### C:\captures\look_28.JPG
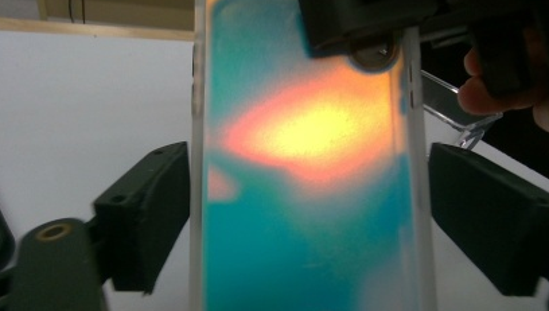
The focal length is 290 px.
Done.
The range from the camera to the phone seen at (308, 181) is 82 mm.
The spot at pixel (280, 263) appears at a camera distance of 79 mm.
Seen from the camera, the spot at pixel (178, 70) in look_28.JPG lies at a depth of 325 mm.
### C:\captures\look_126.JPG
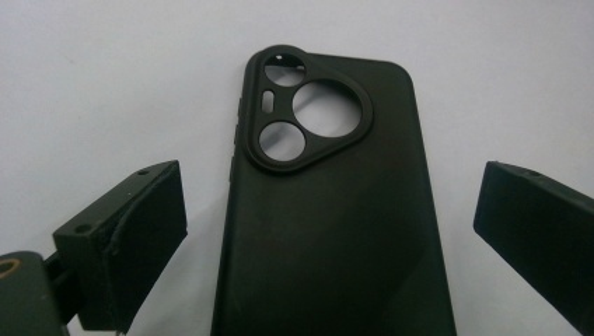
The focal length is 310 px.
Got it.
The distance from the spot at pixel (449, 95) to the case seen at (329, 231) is 100 mm.
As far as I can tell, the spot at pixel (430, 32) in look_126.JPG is 173 mm from the camera.
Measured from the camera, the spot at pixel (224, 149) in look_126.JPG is 127 mm away.
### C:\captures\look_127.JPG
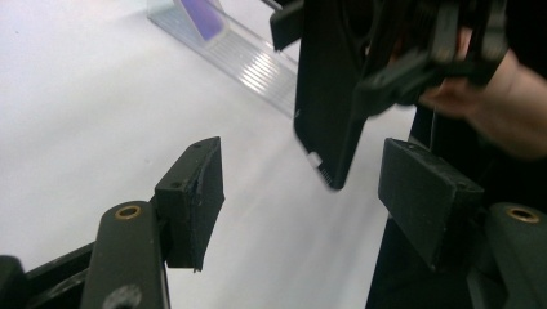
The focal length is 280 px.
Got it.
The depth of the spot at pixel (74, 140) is 250 mm.
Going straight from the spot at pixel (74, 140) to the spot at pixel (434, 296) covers 395 mm.
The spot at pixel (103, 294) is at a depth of 47 mm.
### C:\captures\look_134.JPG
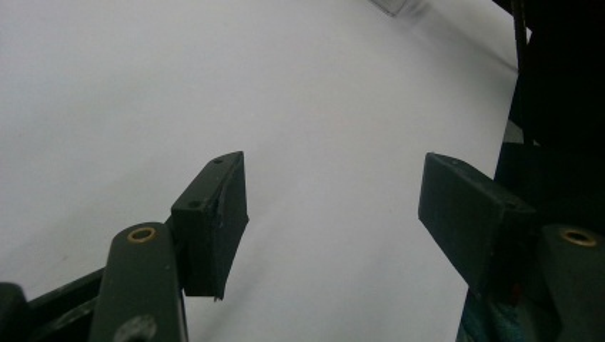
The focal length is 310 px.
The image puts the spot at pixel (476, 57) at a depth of 365 mm.
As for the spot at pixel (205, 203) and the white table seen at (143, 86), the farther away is the white table seen at (143, 86).
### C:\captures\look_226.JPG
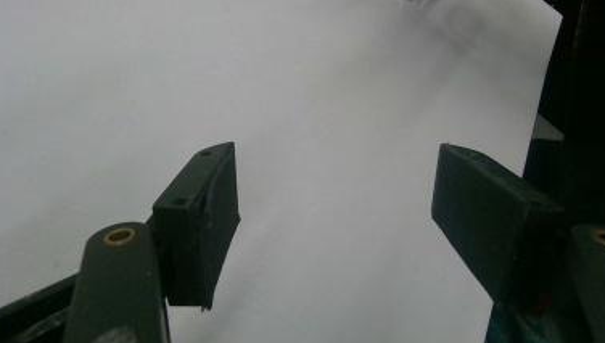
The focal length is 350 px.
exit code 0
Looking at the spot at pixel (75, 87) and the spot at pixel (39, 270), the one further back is the spot at pixel (75, 87).
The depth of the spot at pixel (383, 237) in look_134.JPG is 198 mm.
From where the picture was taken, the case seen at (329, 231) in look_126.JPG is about 106 mm away.
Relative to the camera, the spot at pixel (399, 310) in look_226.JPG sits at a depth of 184 mm.
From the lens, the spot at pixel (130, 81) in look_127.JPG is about 309 mm away.
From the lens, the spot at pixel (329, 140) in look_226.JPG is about 220 mm away.
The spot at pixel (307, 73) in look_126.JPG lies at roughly 134 mm from the camera.
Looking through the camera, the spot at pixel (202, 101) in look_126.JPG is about 136 mm away.
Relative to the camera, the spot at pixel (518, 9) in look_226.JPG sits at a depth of 427 mm.
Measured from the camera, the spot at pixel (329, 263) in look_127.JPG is 280 mm away.
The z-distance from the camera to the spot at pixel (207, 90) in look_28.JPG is 87 mm.
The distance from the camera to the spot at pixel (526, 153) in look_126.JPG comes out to 144 mm.
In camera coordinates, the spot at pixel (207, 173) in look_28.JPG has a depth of 83 mm.
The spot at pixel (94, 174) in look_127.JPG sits 240 mm from the camera.
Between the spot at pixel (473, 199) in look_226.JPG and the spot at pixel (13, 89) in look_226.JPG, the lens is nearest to the spot at pixel (473, 199) in look_226.JPG.
